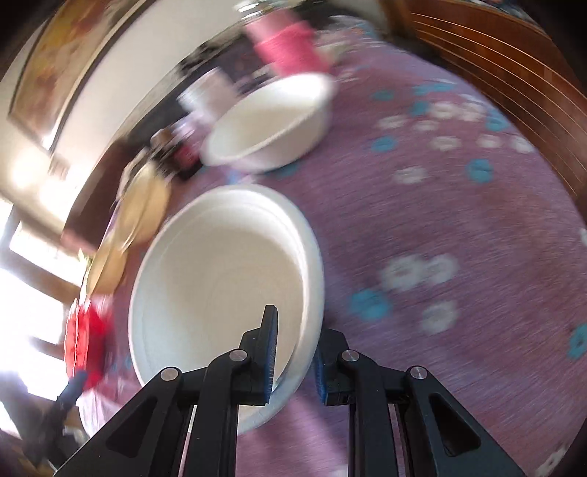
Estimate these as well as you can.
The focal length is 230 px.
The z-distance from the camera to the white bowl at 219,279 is 16.6 centimeters.
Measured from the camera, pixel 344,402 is 6.5 centimeters away.
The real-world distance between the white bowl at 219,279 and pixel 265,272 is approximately 4.1 centimeters.
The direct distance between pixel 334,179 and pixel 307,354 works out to 14.2 centimeters.
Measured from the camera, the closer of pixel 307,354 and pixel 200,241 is pixel 307,354.
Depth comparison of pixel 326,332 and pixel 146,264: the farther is pixel 146,264.
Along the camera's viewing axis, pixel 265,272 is 15.1 centimeters out.
